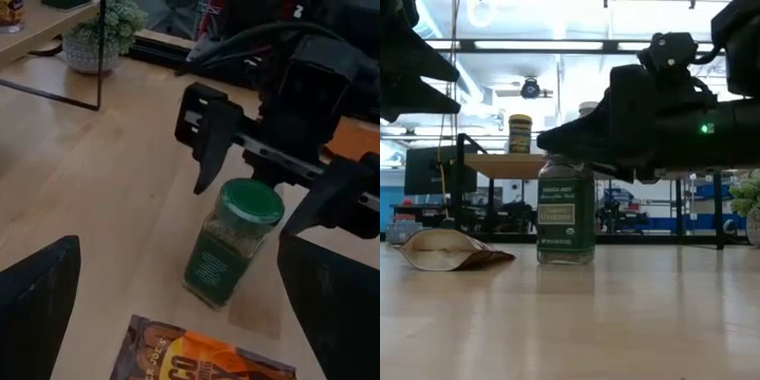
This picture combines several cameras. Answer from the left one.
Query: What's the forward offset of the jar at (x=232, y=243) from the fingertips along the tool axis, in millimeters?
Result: 114 mm
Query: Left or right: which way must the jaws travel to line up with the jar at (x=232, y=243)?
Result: right
